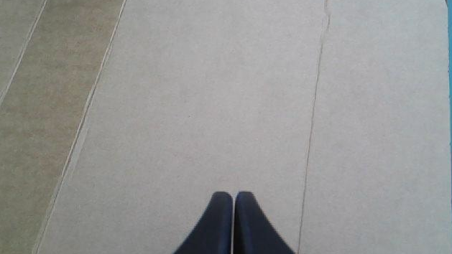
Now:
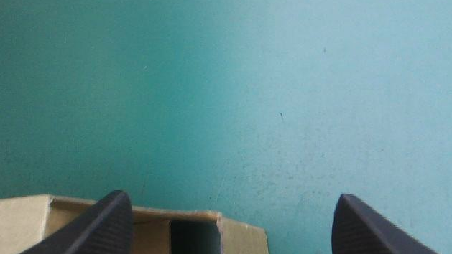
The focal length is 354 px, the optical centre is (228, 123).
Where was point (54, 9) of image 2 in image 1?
out of view
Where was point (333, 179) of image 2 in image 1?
out of view
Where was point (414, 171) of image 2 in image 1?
out of view
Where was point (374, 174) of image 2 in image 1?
out of view
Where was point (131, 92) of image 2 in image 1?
out of view
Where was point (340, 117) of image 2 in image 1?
out of view
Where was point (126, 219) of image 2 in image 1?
on the gripper
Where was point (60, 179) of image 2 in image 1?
out of view
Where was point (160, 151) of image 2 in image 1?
out of view
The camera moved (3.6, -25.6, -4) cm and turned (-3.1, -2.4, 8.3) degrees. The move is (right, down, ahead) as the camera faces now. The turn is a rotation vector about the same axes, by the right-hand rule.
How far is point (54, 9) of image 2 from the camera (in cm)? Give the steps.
Match in image 1: out of view, so can't triangulate
Estimated depth ≈ 50.4 cm
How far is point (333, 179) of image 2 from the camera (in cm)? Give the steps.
Match in image 1: out of view, so can't triangulate
Estimated depth ≈ 35.7 cm
